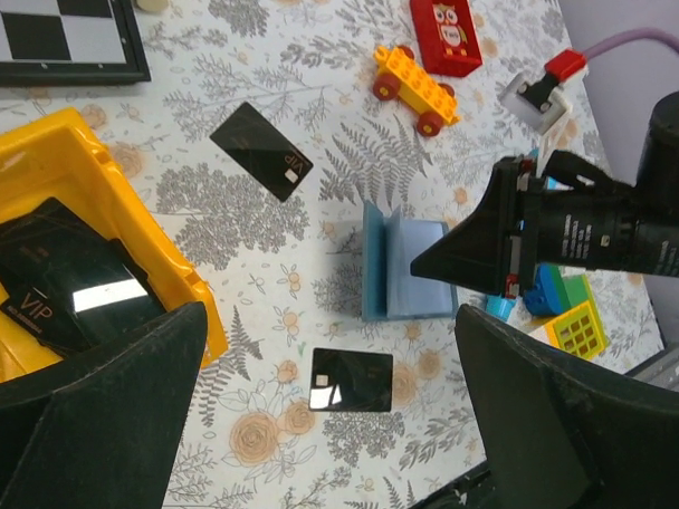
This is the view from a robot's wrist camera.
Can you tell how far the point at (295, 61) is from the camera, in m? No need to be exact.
0.43 m

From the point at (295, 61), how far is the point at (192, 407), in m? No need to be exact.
0.33 m

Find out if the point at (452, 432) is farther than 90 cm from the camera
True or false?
false

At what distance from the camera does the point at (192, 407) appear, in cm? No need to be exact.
33 cm

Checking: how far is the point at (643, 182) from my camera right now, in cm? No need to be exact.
26 cm

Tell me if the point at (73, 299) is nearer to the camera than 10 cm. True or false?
false

